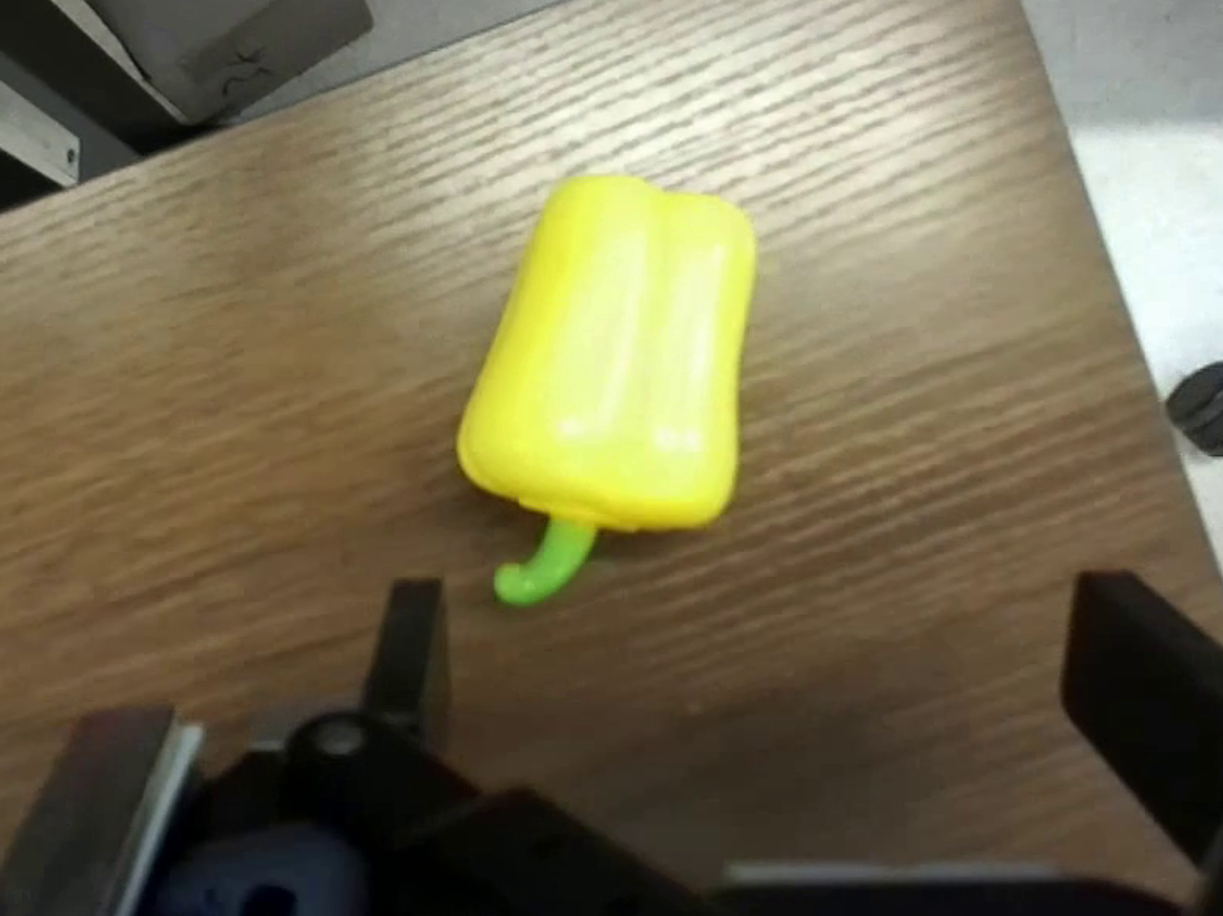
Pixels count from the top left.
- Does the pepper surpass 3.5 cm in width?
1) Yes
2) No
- 1
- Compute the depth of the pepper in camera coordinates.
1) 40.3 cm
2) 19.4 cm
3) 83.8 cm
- 2
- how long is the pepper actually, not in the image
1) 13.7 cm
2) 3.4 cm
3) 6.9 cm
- 3
